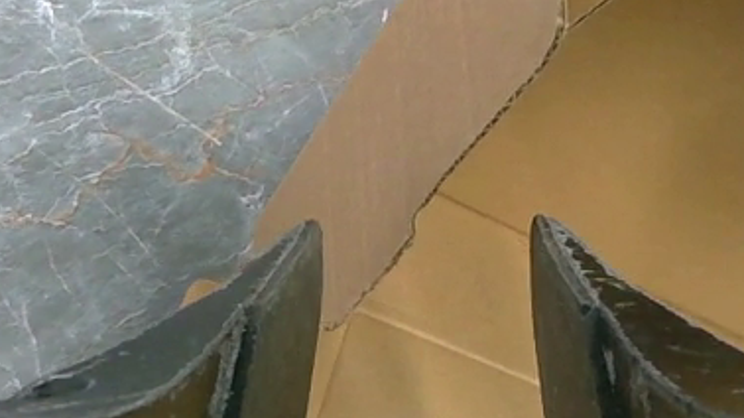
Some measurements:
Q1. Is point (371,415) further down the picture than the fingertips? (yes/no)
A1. Yes.

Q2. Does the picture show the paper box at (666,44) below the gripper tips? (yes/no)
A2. No.

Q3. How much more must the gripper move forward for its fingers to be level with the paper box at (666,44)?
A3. I'd say 9.2 centimeters.

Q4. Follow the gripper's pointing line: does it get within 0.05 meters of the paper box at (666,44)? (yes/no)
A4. No.

